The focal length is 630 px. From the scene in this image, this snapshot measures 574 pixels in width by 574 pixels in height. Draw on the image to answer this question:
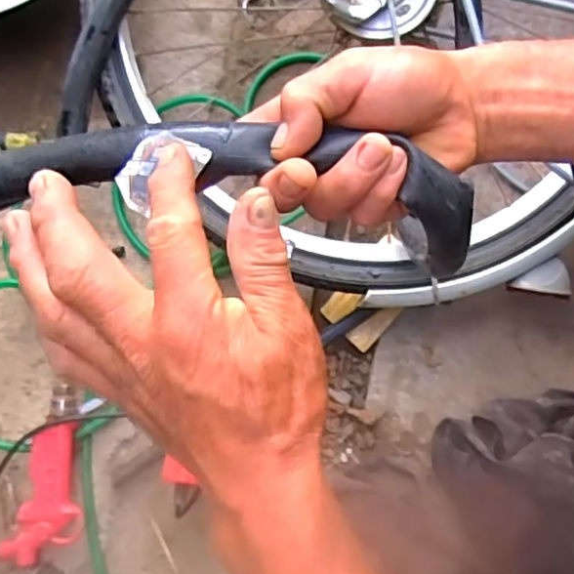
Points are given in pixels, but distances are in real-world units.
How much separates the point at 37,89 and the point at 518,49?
56.8 centimetres

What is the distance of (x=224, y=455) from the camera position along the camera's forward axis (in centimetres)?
27.4

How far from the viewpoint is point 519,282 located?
587 mm

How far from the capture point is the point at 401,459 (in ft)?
2.04

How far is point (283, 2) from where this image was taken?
0.71m

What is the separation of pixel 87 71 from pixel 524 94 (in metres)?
0.41

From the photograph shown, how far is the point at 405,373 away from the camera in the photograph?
0.65 metres

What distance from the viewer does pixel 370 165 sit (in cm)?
29.1

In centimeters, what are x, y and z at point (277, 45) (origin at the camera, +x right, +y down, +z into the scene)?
(-0.8, -28.4, 71.2)

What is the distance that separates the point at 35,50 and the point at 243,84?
0.760ft

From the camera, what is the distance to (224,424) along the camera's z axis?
0.27 metres

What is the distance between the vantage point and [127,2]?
56.9cm

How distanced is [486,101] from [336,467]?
0.45m

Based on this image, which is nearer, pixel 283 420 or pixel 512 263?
pixel 283 420

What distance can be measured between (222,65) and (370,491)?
1.558ft

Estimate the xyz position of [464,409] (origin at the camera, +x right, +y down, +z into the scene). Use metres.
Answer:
(0.184, 0.121, 0.644)

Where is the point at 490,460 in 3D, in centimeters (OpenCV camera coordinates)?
(18.1, 14.8, 55.5)

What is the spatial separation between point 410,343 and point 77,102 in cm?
39.5

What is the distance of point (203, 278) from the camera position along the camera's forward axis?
27.3 centimetres
